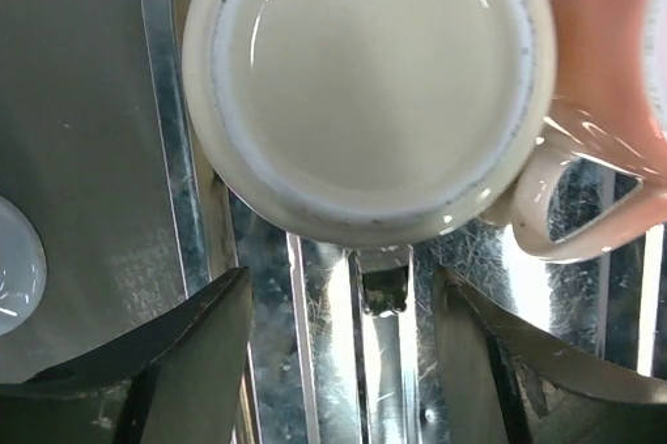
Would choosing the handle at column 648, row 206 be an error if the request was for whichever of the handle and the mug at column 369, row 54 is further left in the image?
yes

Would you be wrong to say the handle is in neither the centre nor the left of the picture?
no

